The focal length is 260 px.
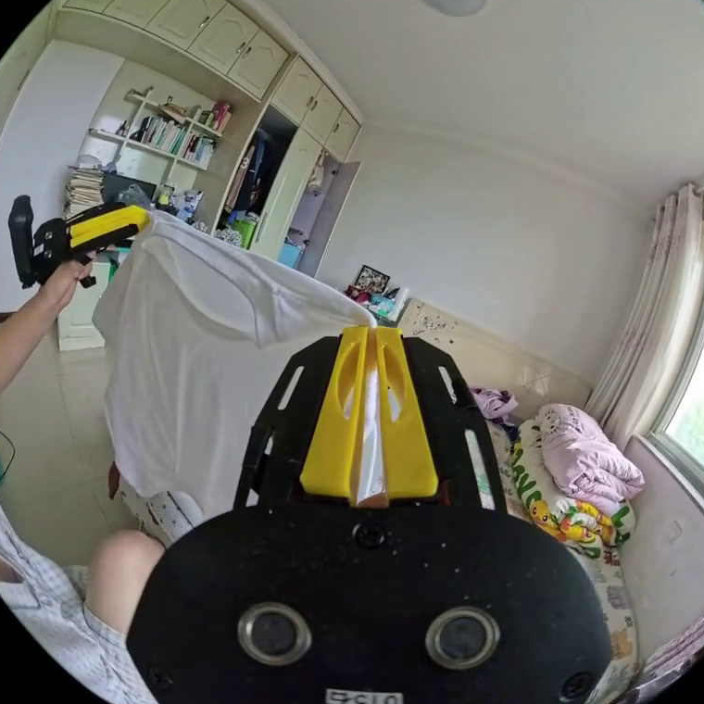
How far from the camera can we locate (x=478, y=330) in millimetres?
2380

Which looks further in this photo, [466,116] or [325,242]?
[325,242]

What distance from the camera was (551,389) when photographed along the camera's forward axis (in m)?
2.072

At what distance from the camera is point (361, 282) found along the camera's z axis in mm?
2810

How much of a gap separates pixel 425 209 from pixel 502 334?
1.532m

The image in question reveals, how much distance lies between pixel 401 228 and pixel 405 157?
0.908 m

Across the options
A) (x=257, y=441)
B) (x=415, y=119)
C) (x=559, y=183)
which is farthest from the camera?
(x=415, y=119)

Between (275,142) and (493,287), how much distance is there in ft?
8.796

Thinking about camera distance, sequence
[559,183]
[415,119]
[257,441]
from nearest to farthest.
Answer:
[257,441]
[559,183]
[415,119]

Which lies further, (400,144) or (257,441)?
(400,144)

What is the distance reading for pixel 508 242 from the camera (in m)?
2.137

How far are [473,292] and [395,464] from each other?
2660 mm

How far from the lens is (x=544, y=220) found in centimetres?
192.6

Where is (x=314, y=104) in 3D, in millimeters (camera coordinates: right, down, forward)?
(-448, -2496, 1927)

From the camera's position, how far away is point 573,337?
1948 mm

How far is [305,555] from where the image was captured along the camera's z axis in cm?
4.4

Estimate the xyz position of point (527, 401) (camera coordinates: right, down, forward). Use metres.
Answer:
(1.685, 0.503, 2.157)

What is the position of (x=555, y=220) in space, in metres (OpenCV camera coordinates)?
(1.981, -1.282, 1.868)

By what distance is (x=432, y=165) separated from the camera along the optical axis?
2.344 m

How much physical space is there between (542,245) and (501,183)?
77.7 cm

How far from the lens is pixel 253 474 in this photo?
0.215ft

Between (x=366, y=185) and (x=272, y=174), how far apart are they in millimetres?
1095

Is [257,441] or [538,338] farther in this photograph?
[538,338]
